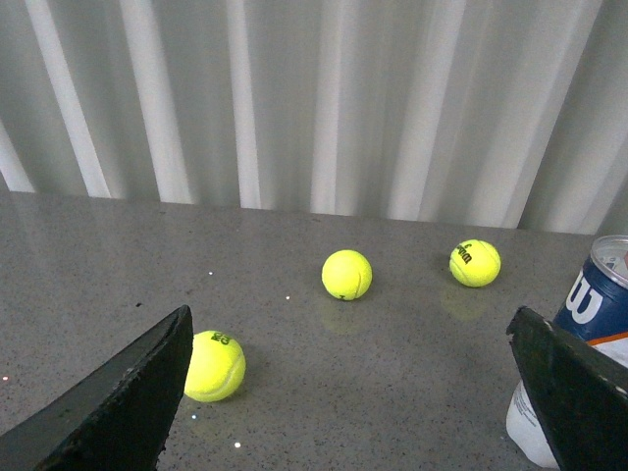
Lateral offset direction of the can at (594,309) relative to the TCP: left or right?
Right
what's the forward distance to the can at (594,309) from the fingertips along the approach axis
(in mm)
Roughly 134 millimeters
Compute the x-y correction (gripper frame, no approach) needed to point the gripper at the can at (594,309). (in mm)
188 millimeters to the right, 108 millimeters down
